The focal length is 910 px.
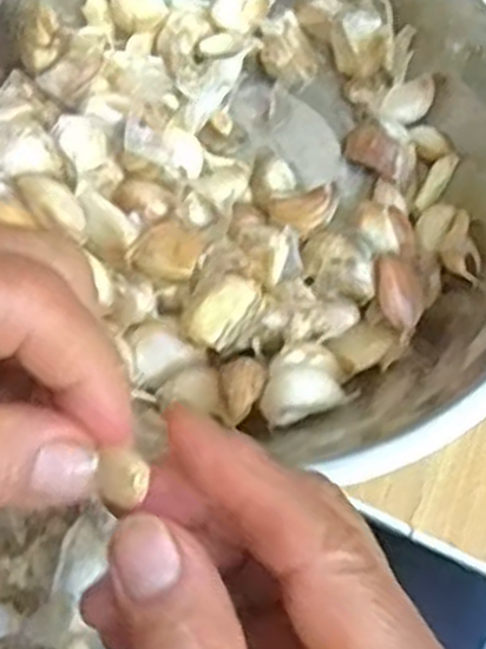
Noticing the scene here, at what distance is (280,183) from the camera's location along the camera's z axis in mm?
368

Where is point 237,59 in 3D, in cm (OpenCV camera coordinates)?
(-0.2, -11.1, 37.2)

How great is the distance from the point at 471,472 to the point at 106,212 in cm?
16.9

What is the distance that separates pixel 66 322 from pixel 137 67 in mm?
182

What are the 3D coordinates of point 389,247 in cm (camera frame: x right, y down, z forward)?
(5.6, -3.0, 35.3)

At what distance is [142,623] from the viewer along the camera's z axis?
0.212 meters

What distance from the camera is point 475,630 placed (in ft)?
1.857

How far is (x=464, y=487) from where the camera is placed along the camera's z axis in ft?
1.180

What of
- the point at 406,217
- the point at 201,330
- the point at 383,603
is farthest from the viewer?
the point at 406,217

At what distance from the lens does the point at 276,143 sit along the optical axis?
38.5cm

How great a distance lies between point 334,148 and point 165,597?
22.6 cm

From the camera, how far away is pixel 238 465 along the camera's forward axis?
0.717 feet

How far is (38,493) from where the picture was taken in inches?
8.52

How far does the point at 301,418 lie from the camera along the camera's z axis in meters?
0.323

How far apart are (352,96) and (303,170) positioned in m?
0.038

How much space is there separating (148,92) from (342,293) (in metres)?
0.110

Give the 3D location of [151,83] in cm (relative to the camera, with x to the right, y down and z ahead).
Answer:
(-3.7, -9.7, 35.5)

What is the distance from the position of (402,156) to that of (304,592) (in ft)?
0.681

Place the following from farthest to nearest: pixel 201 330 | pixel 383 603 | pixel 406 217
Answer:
1. pixel 406 217
2. pixel 201 330
3. pixel 383 603

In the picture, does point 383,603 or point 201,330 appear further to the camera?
point 201,330

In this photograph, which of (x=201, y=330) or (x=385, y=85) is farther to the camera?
(x=385, y=85)

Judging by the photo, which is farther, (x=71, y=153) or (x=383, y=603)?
(x=71, y=153)

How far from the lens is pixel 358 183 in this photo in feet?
1.258
